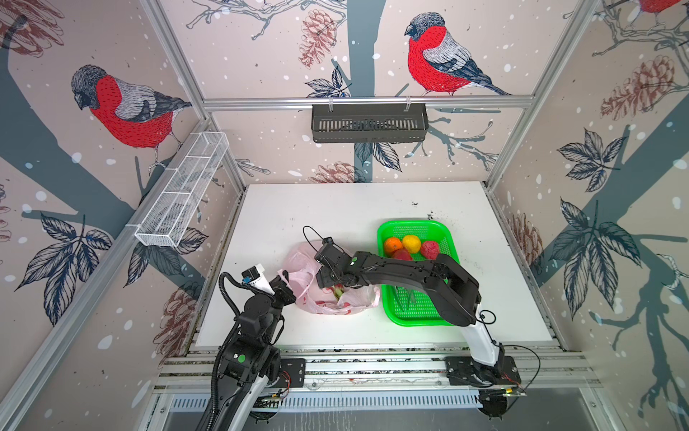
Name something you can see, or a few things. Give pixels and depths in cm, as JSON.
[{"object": "aluminium mounting rail", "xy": [329, 370], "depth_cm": 75.6}]
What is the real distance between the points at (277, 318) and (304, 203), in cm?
62.0
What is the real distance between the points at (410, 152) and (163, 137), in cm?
92.3
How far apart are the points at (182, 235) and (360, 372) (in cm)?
62.7
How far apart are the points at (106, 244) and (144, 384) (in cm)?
39.7
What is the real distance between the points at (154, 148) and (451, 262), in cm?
86.9
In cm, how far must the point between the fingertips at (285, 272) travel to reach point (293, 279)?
3.2
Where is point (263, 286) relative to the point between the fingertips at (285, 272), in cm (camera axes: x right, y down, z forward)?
-3.1, 1.3, -10.5
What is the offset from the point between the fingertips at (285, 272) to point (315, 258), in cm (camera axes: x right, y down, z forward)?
10.0, -5.5, -6.5
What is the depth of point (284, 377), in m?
0.733
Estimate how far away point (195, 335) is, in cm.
83.5
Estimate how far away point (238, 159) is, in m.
1.181
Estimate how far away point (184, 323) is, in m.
0.864
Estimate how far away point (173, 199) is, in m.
0.771
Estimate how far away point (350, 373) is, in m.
0.756
